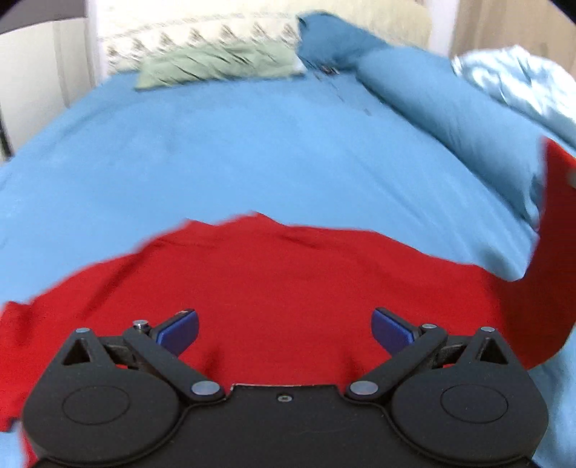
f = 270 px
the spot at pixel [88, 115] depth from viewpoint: 58.3 cm
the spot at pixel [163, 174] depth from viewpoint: 37.7 cm
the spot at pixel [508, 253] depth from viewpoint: 31.6 cm
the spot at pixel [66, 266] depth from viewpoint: 24.5 cm
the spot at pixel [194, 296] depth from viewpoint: 23.9 cm
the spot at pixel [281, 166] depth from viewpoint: 41.1 cm
